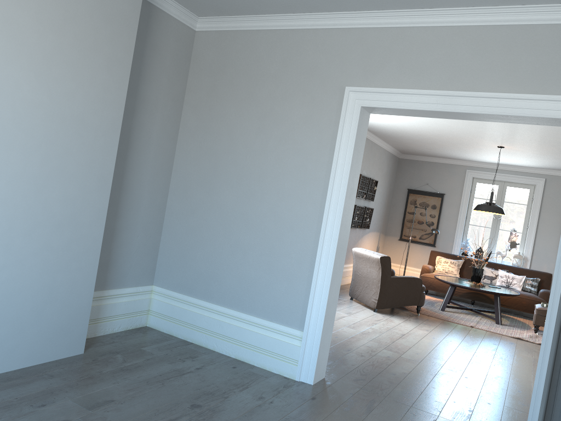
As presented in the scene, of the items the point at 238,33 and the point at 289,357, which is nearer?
the point at 289,357

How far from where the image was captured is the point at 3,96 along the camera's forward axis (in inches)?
104

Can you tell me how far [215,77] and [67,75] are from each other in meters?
1.46

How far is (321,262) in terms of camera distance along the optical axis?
359 cm

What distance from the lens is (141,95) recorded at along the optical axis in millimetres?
3878

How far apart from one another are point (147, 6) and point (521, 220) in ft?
27.3

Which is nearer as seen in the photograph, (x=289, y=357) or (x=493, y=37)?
(x=493, y=37)

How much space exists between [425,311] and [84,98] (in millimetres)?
5920

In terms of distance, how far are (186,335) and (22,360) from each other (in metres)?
1.36

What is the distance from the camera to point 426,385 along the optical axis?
398 centimetres

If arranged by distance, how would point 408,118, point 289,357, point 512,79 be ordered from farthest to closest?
point 408,118 → point 289,357 → point 512,79

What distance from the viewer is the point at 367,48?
3552 millimetres

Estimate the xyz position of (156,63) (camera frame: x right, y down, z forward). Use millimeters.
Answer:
(-1014, -1176, 3969)

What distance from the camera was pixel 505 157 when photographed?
8.69m

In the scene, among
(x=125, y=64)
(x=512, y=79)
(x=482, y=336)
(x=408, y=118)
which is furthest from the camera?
(x=408, y=118)

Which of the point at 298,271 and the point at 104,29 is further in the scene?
the point at 298,271

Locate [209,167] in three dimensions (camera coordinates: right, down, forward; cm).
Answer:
(-61, -34, 415)

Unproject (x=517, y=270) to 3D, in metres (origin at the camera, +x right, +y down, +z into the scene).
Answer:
(4.36, 1.16, 8.91)

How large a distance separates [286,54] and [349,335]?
2.97 m

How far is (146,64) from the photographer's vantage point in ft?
12.7

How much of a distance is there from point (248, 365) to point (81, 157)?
1.96 m

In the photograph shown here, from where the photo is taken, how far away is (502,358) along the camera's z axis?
5.30m

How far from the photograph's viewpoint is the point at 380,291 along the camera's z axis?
261 inches
